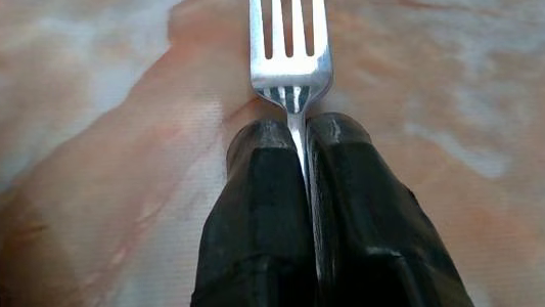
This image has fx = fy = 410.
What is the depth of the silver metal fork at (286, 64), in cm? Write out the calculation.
True size ≈ 2.5 cm
Endpoints: (250, 65), (331, 64)
Apparent size = √((331 - 250)² + (65 - 64)²) = 81 px
Depth = focal length × true size / apparent size = 410 × 2.5 / 81 = 12.7 cm
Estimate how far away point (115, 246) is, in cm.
10.1
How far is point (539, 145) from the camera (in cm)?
12.7
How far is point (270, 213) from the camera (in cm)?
6.9
